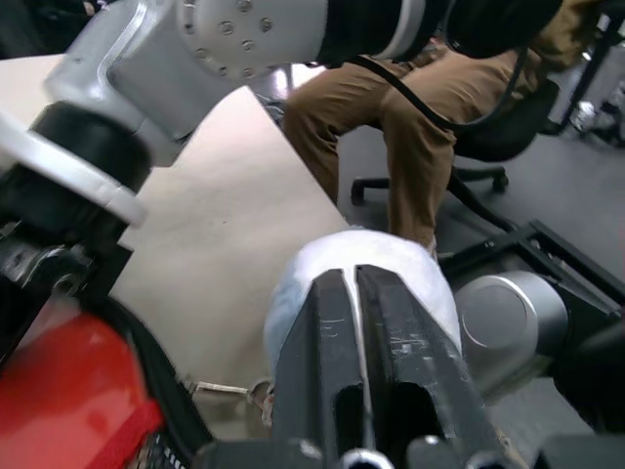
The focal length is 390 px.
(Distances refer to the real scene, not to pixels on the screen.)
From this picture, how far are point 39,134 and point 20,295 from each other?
59 mm

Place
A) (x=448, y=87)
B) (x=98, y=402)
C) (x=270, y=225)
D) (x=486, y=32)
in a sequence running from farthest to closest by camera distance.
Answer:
1. (x=448, y=87)
2. (x=270, y=225)
3. (x=486, y=32)
4. (x=98, y=402)

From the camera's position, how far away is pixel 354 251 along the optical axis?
0.373ft

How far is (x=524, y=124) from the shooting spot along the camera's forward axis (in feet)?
2.899

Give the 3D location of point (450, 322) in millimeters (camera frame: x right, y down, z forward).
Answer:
(42, 26, 118)

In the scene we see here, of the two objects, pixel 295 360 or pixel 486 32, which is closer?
pixel 295 360

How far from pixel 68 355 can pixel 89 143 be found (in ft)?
0.283

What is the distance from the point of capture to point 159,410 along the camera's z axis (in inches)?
5.39

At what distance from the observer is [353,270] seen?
0.105 meters

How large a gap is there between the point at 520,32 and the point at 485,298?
0.686 feet

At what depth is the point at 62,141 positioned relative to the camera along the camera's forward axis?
138 mm

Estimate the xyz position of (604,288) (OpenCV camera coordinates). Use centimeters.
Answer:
(74.7, 13.1, 97.5)

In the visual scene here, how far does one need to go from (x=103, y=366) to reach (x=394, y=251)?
4.80 inches

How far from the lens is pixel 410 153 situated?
2.794 ft

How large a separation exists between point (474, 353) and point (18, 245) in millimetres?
325

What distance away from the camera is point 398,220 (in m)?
0.936

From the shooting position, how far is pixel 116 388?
0.471 feet

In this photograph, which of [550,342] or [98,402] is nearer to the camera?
[98,402]

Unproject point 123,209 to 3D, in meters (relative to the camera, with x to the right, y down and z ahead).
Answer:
(-0.074, -0.011, 0.148)

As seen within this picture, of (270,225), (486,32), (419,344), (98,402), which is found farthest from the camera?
(270,225)

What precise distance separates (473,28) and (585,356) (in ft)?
0.790

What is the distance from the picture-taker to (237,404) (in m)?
0.165

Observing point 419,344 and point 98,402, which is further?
point 98,402
